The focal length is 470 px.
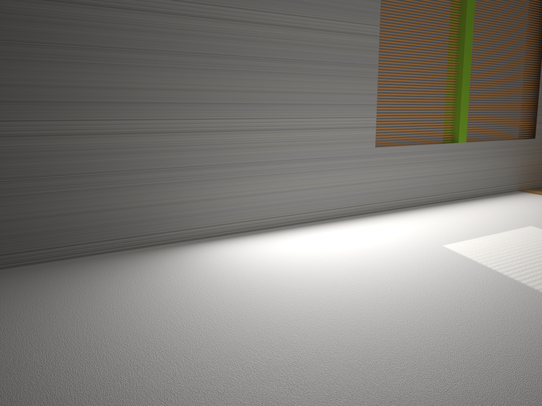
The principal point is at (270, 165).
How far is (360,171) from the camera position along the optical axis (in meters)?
4.56

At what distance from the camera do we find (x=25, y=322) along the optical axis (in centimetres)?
232

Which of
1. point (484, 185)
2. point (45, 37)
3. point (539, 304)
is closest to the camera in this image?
point (539, 304)

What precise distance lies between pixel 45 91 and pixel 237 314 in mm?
1915

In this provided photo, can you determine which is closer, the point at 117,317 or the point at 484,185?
the point at 117,317

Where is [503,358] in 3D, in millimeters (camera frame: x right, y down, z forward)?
(1007, 837, 2030)

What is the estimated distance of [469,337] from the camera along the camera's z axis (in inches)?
87.2

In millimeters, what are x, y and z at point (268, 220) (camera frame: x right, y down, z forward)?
(-25, 476, 4074)

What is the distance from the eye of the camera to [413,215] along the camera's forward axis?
15.2 feet

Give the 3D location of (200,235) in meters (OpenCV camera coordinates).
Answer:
(-0.56, 0.56, 3.76)

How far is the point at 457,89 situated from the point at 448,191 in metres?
1.15

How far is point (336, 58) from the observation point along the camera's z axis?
4.26 m

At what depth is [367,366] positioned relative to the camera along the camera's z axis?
1.96 m

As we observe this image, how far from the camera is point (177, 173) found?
3595 mm

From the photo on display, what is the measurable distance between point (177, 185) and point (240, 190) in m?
0.56

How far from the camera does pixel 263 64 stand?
3868mm

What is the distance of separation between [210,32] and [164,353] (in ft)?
7.92

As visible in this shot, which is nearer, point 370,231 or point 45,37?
point 45,37

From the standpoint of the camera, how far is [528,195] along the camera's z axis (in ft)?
18.7

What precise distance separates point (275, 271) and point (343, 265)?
485mm

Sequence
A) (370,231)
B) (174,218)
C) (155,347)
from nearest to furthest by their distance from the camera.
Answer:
(155,347) → (174,218) → (370,231)

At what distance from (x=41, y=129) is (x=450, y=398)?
2779mm
